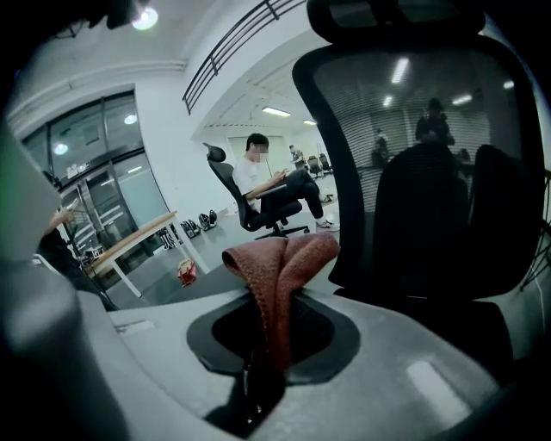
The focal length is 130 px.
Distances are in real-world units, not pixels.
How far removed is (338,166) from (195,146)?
12.965 feet

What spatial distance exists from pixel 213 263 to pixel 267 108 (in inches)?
132.79

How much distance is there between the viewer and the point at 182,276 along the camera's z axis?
3.749ft

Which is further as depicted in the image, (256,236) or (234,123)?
(234,123)

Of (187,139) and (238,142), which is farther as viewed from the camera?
(238,142)

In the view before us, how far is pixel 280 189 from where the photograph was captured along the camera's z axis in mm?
889

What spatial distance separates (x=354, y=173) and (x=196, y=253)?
4.192ft

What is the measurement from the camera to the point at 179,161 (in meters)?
2.569

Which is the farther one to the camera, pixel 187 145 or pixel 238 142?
pixel 238 142

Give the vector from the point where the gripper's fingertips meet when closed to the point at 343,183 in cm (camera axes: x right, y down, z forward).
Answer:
(11.5, -11.6, 8.9)

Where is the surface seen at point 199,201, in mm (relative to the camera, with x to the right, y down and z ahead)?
(-2009, -539, 3037)

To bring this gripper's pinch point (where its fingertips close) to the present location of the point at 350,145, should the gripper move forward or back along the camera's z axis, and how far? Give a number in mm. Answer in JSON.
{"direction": "forward", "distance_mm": 66}

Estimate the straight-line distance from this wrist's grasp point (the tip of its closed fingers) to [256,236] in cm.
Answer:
169.5

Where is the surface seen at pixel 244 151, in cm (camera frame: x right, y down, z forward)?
(-110.8, -242.7, 406.1)

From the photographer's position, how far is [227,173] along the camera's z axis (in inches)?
41.29

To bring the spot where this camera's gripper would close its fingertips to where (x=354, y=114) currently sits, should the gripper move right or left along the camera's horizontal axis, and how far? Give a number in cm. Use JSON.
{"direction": "right", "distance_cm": 12.8}

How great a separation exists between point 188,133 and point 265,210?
3.479m

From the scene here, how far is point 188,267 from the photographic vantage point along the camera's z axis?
122.4 cm

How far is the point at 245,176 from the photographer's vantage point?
1.028 m

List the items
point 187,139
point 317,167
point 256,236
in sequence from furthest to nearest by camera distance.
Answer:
point 317,167
point 187,139
point 256,236

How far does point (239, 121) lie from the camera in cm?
330.7

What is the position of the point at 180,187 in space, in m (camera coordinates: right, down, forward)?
(-2.340, -0.838, 2.661)

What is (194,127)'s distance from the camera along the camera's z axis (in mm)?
2399

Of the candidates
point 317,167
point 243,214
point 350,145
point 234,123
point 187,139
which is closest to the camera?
point 350,145

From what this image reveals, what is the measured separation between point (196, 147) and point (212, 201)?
1519 mm

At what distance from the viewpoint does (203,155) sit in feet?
9.926

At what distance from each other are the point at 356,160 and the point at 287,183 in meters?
0.905
